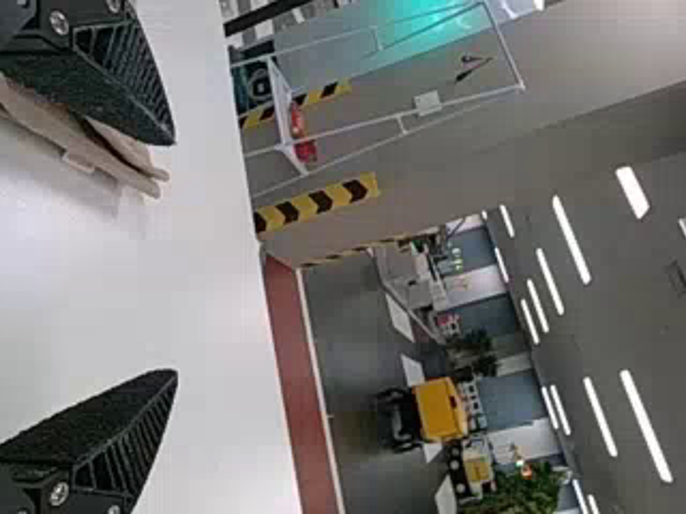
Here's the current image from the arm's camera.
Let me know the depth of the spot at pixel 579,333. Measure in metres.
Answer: About 7.26 meters
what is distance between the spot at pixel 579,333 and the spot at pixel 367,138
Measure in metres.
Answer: About 6.31 meters
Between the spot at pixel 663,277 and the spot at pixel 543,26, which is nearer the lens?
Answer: The spot at pixel 543,26
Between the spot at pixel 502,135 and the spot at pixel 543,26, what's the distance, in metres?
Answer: About 0.65 meters
